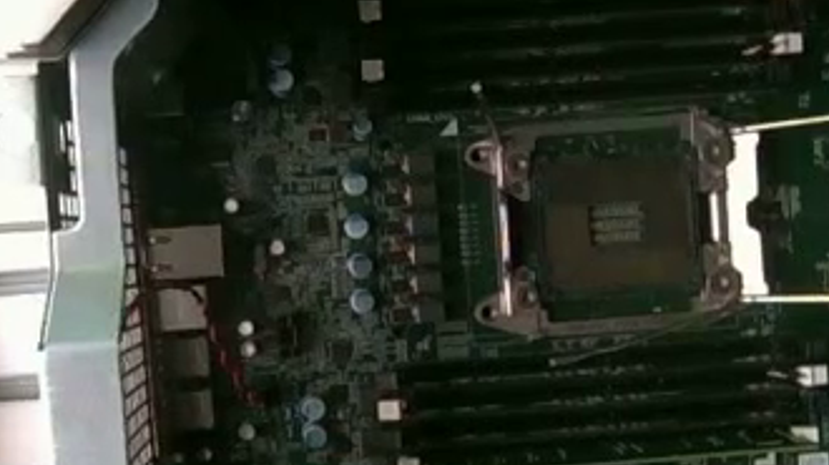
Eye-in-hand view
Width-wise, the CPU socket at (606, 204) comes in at 8.2 centimetres.
